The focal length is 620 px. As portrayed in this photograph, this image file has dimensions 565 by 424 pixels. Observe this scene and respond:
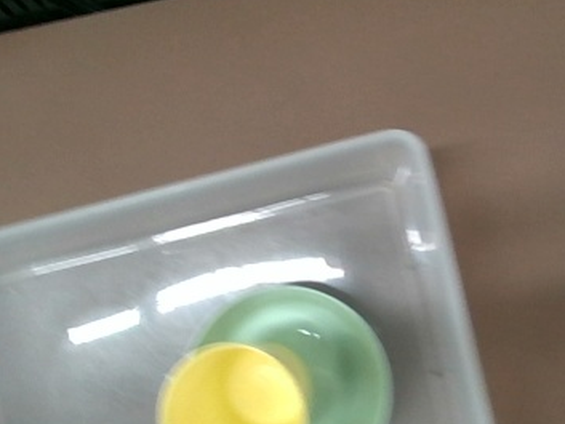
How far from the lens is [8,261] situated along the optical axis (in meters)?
0.406

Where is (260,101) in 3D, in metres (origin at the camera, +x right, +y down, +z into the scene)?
(-0.014, -0.073, 0.422)

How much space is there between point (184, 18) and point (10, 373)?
0.879ft

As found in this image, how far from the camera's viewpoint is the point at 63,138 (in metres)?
0.441

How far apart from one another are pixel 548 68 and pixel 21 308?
1.266ft

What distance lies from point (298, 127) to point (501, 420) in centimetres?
23.2

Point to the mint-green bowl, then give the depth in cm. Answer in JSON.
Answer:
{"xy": [335, 375], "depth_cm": 39.8}

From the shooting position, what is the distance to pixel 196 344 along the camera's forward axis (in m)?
0.416

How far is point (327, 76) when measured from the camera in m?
0.416

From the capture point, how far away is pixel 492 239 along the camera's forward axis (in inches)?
15.32

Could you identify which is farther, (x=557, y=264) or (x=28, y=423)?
(x=28, y=423)

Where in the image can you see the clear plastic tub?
(434, 320)

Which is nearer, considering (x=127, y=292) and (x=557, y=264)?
(x=557, y=264)

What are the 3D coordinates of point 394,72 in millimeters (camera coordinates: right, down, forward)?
(75, -92, 409)

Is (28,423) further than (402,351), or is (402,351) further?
(28,423)

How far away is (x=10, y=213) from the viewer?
0.443 metres

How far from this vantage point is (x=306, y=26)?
42.1 centimetres

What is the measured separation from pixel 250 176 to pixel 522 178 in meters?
0.181

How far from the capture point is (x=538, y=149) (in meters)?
0.389
